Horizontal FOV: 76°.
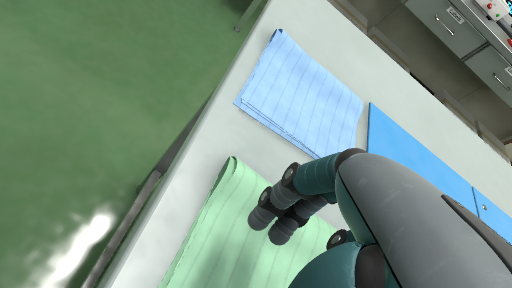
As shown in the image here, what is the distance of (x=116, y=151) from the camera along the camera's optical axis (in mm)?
1126

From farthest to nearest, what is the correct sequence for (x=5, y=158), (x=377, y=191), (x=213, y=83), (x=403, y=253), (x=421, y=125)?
(x=213, y=83) → (x=5, y=158) → (x=421, y=125) → (x=377, y=191) → (x=403, y=253)

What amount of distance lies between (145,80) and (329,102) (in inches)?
43.61

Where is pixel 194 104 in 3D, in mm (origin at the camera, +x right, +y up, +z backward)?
(-268, 172, -1424)

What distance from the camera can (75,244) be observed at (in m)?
0.927

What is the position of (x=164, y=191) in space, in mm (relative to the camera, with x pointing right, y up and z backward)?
(-64, -33, -228)

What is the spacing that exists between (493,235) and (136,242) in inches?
7.18

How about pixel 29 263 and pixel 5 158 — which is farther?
pixel 5 158

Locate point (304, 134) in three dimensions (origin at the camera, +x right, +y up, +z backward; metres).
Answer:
(0.050, 0.010, -0.340)

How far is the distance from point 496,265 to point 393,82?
20.69 inches

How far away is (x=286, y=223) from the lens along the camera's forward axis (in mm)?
202

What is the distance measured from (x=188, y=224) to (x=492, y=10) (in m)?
1.883

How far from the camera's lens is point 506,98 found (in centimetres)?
169.5

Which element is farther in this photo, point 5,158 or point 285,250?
point 5,158

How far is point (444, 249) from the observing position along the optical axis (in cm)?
7.8

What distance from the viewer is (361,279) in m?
0.089

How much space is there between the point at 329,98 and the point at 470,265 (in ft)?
1.107

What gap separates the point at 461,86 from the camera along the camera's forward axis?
2.435 metres

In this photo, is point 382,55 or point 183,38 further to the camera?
point 183,38

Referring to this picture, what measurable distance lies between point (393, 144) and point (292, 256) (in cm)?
25.3

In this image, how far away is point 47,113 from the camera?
41.60 inches

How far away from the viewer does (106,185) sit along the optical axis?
41.44 inches

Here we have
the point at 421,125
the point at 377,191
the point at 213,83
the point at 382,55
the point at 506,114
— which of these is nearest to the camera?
the point at 377,191
